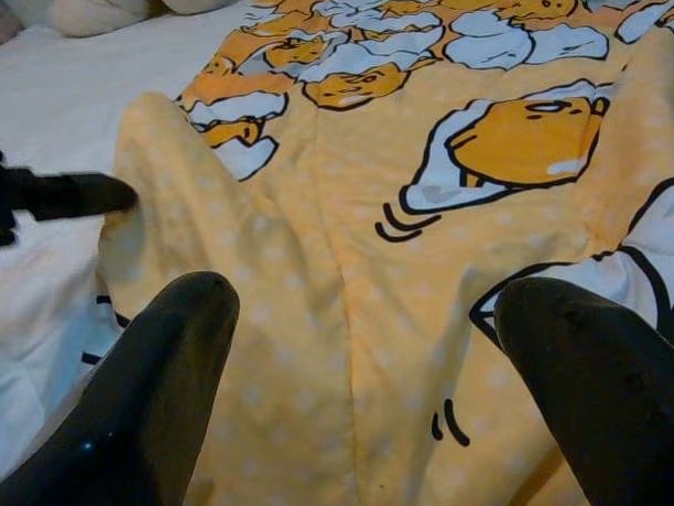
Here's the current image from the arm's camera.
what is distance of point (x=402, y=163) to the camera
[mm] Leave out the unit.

375

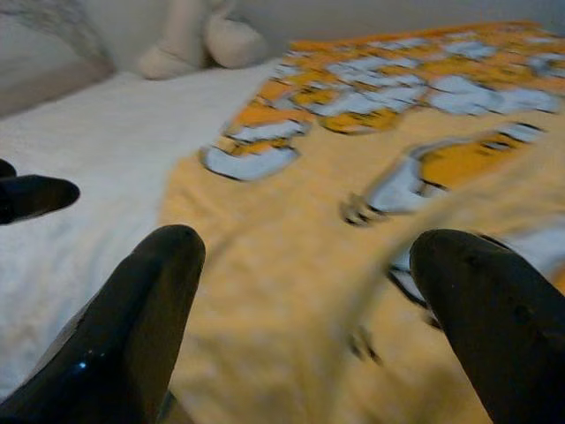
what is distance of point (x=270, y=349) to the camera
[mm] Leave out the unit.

270

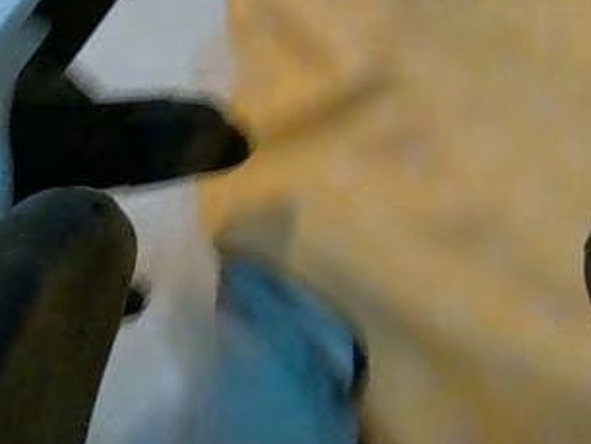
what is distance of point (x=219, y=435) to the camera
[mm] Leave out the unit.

311

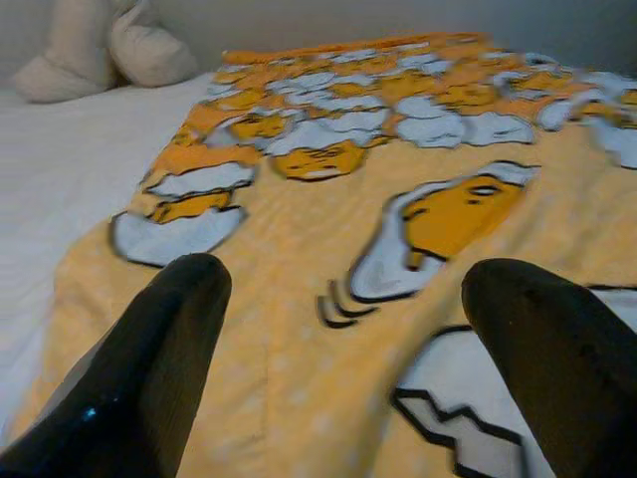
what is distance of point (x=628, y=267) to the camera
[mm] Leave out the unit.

299

